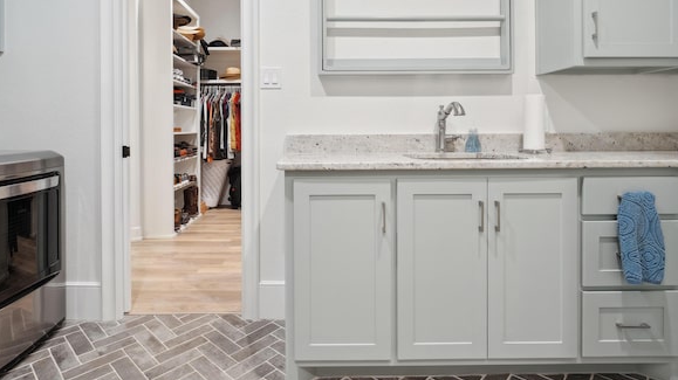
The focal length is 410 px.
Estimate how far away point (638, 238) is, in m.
1.554
